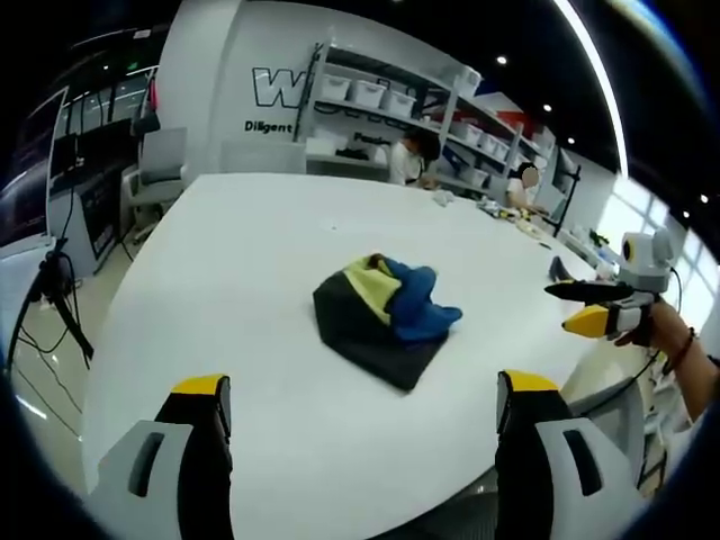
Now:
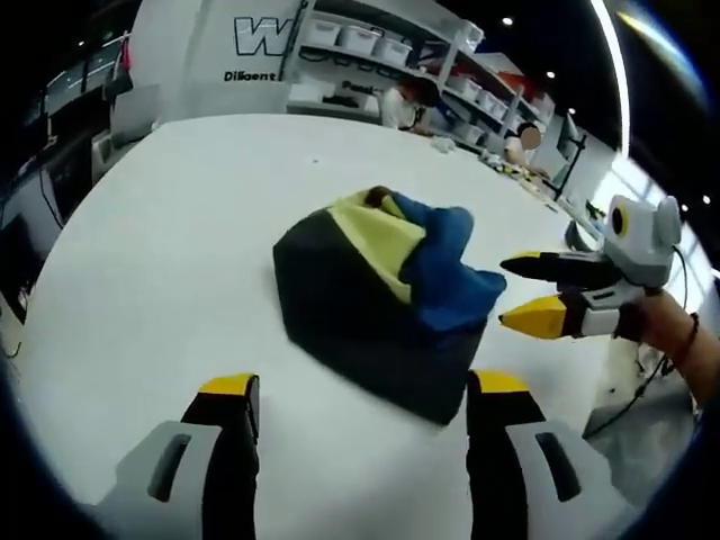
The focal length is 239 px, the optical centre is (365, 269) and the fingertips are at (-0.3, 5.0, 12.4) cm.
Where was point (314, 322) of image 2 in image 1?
[337, 334]
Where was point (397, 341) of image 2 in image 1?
[383, 345]
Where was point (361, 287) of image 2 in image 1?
[363, 315]
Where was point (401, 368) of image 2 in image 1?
[385, 359]
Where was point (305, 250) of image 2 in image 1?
[332, 296]
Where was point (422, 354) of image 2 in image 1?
[397, 353]
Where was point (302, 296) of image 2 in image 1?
[331, 320]
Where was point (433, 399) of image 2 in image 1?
[403, 376]
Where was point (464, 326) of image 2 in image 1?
[423, 338]
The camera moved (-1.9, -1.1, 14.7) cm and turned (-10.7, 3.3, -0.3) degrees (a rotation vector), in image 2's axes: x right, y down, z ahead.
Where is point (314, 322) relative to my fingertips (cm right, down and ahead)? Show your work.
Match in image 1: (337, 334)
Lens distortion: small
Corrected for the turn = (337, 334) rotated by (10.7, -3.3, 0.3) degrees = (324, 288)
Disparity in y = 288 - 322 = -34 px
Pixels from centre = 288 - 269 = 19 px
Depth = (focal length × move down - pixels from centre × move ahead) / disparity = (239 × (-1.1) - 19 × 14.7) / (-34) = (-262.9 - 279.3) / (-34) = -542.2 / (-34) = 15.9 cm
Right of the camera = (x - centre x) × depth / focal length = (314 - 365) × 15.9 / 239 = -3.4 cm
Down from the camera = (y - centre y) × depth / focal length = (322 - 269) × 15.9 / 239 = 3.5 cm
Offset = (right, down, depth) - fingertips = (-3.4, 3.5, 15.9) - (-0.3, 5.0, 12.4) = (-3.1, -1.5, 3.5) cm
Would closing now pinch that exact spot? no
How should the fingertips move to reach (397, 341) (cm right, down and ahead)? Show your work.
Match in image 1: (383, 345)
Lens distortion: small
Corrected for the turn = (383, 345) rotated by (10.7, -3.3, 0.3) degrees = (368, 298)
Disparity in y = 298 - 341 = -43 px
Pixels from centre = 298 - 269 = 29 px
Depth = (focal length × move down - pixels from centre × move ahead) / disparity = (239 × (-1.1) - 29 × 14.7) / (-43) = (-262.9 - 426.3) / (-43) = -689.2 / (-43) = 16.0 cm
Right of the camera ≈ 2.2 cm
Down from the camera ≈ 5.0 cm
Offset = (right, down, depth) - fingertips = (2.2, 5.0, 16.0) - (-0.3, 5.0, 12.4) = (2.5, 0.0, 3.6) cm
Would closing now pinch that exact spot? no
